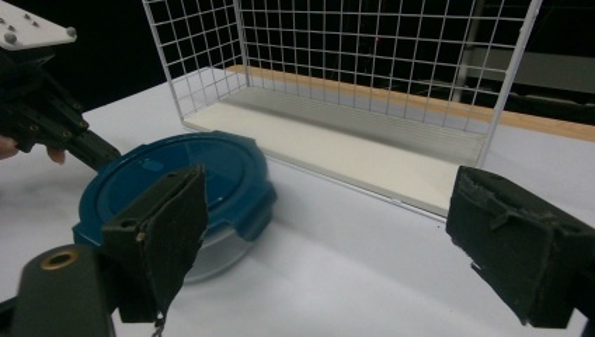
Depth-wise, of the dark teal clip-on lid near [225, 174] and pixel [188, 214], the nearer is pixel [188, 214].
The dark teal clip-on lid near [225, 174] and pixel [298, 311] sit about 11.8 centimetres from each other.
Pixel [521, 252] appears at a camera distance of 6.9 centimetres.
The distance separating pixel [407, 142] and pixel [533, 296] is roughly 32.6 centimetres.
